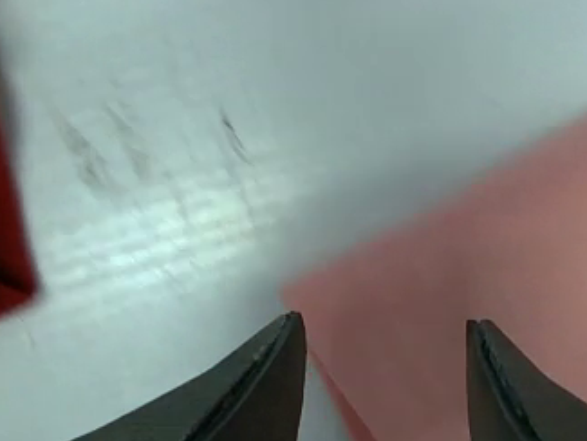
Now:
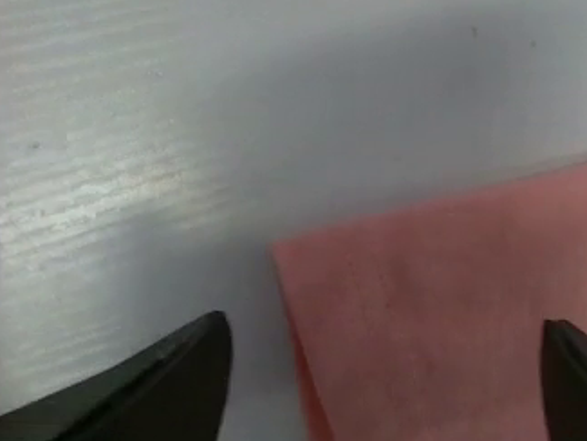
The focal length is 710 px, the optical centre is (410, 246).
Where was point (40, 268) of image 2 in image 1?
out of view
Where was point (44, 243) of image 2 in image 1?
out of view
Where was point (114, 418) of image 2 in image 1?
on the gripper
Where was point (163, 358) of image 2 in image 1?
on the gripper
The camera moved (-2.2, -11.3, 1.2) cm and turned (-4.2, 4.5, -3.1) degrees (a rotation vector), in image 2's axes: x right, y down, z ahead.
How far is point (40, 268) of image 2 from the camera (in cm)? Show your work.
In image 1: out of view, so can't triangulate
Depth ≈ 15.8 cm
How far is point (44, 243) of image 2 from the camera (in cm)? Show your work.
In image 1: out of view, so can't triangulate
Depth ≈ 15.8 cm
